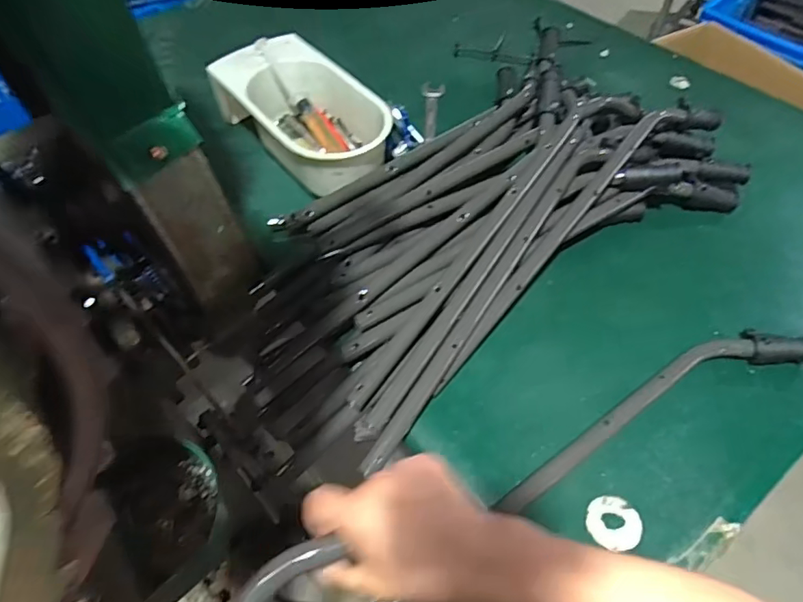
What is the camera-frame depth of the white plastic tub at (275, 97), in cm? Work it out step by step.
Edges: (234, 51), (374, 169)
Real size across the line of sight ≈ 26.1 cm
Size in pixels = √((374 − 234)² + (169 − 51)²) = 183 px
Focal length ≈ 520 px
Depth = focal length × real size / size in pixels = 520 × 26.1 / 183 = 74.2 cm
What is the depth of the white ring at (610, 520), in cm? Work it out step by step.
Edges: (584, 523), (643, 523)
Real size across the line of sight ≈ 5.2 cm
Size in pixels = 643 − 584 = 59 px
Depth = focal length × real size / size in pixels = 520 × 5.2 / 59 = 45.8 cm
